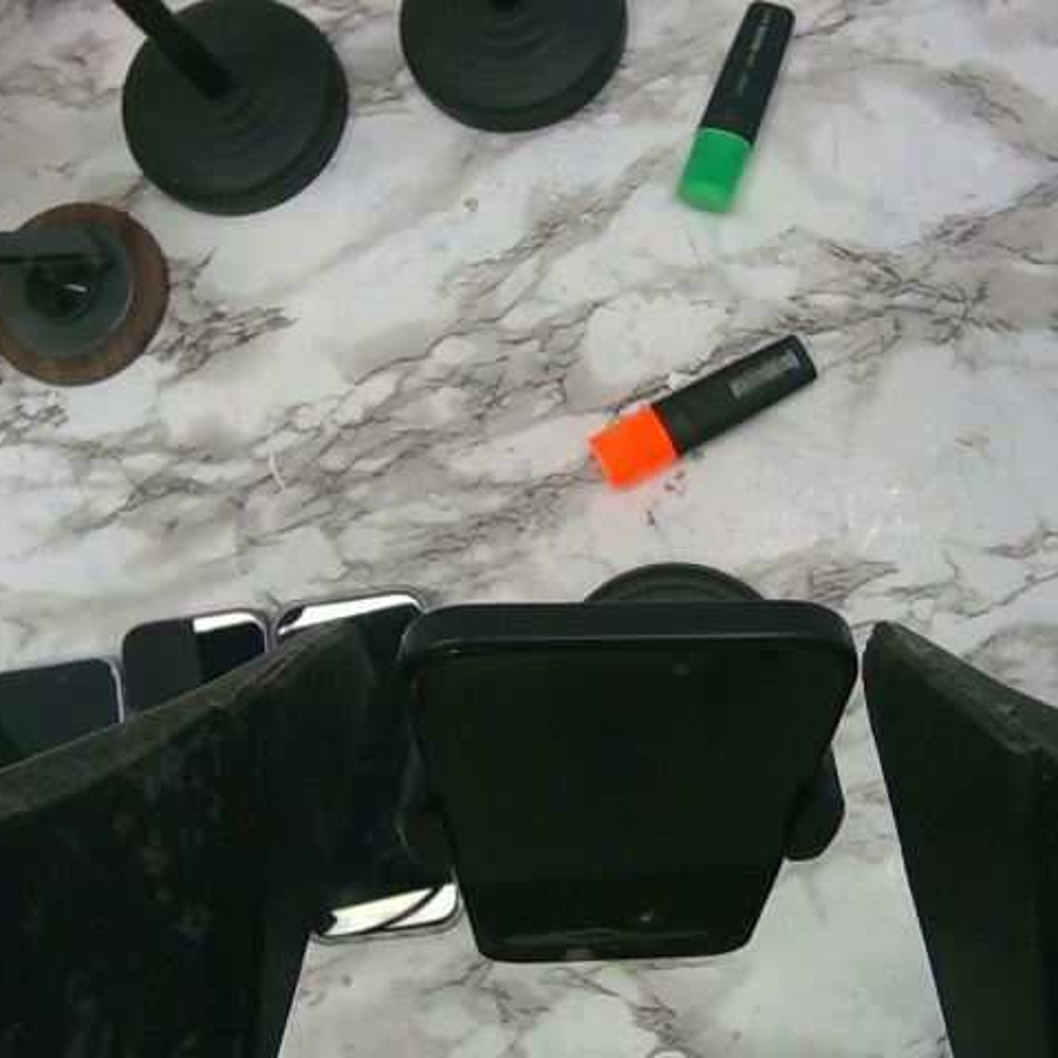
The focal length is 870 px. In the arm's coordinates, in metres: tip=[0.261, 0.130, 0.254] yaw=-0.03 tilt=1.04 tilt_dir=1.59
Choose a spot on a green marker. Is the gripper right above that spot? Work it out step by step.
Green marker: at (748, 78)
Going straight down, the gripper lands at: (609, 648)
Offset right in the image ≈ 0.037 m
Offset up in the image ≈ 0.272 m
Image right, in the arm's axes = (cos(yaw), sin(yaw)) = (cos(-0.03), sin(-0.03)) = (1.000, -0.030)
Image up, in the arm's axes = (-sin(yaw), cos(yaw)) = (0.030, 1.000)
Move = offset right × image right + offset up × image up = 0.037 × (1.000, -0.030) + 0.272 × (0.030, 1.000) = (0.045, 0.271) m
Goal = tip + move = (0.261, 0.130) + (0.045, 0.271) = (0.306, 0.401) m
Length of the move = √(0.045² + 0.271²) = 0.275 m
Lined up (within 0.02 m)? 0.275 ≥ 0.02, so no
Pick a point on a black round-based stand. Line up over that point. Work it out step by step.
Black round-based stand: at (236, 87)
Going straight down, the gripper lands at: (609, 648)
Offset right in the image ≈ -0.209 m
Offset up in the image ≈ 0.283 m
Image right, in the arm's axes = (cos(yaw), sin(yaw)) = (cos(-0.03), sin(-0.03)) = (1.000, -0.030)
Image up, in the arm's axes = (-sin(yaw), cos(yaw)) = (0.030, 1.000)
Move = offset right × image right + offset up × image up = -0.209 × (1.000, -0.030) + 0.283 × (0.030, 1.000) = (-0.201, 0.289) m
Goal = tip + move = (0.261, 0.130) + (-0.201, 0.289) = (0.060, 0.419) m
Length of the move = √((-0.201)² + 0.289²) = 0.352 m
Lined up to begin with (within 0.02 m)? 0.352 ≥ 0.02, so no
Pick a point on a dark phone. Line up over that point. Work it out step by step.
Dark phone: at (175, 655)
Going straight down, the gripper lands at: (609, 648)
Offset right in the image ≈ -0.232 m
Offset up in the image ≈ 0.011 m
Image right, in the arm's axes = (cos(yaw), sin(yaw)) = (cos(-0.03), sin(-0.03)) = (1.000, -0.030)
Image up, in the arm's axes = (-sin(yaw), cos(yaw)) = (0.030, 1.000)
Move = offset right × image right + offset up × image up = -0.232 × (1.000, -0.030) + 0.011 × (0.030, 1.000) = (-0.232, 0.018) m
Goal = tip + move = (0.261, 0.130) + (-0.232, 0.018) = (0.029, 0.148) m
Length of the move = √((-0.232)² + 0.018²) = 0.233 m
Lined up to begin with (within 0.02 m)? 0.233 ≥ 0.02, so no
